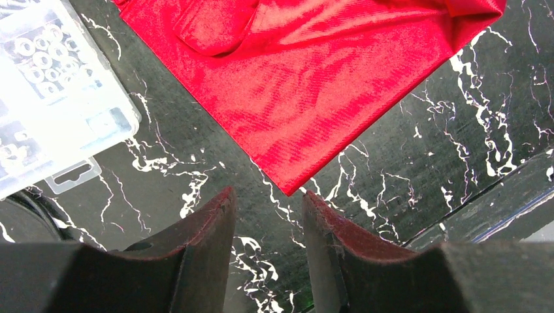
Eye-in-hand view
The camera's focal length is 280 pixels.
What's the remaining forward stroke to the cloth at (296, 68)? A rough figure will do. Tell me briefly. About 15cm along the axis.
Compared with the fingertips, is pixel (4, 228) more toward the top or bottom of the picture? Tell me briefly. Pixel (4, 228) is closer to the bottom edge than the fingertips.
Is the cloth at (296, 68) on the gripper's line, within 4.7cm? yes
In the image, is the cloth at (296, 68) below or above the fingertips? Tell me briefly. The cloth at (296, 68) appears above the fingertips in the image.
